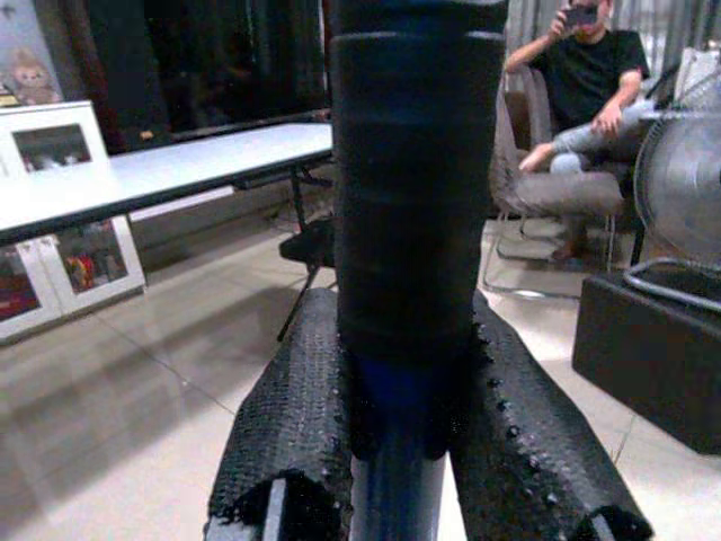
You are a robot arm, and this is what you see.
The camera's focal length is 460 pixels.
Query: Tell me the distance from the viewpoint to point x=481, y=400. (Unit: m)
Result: 0.065 metres
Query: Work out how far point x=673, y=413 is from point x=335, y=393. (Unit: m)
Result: 1.234 metres
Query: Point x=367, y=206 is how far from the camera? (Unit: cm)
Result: 6.0 centimetres
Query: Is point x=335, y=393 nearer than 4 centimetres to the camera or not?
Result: No
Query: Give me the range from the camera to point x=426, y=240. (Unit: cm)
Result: 6.0 centimetres
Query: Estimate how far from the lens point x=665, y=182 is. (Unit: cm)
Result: 100.9 centimetres
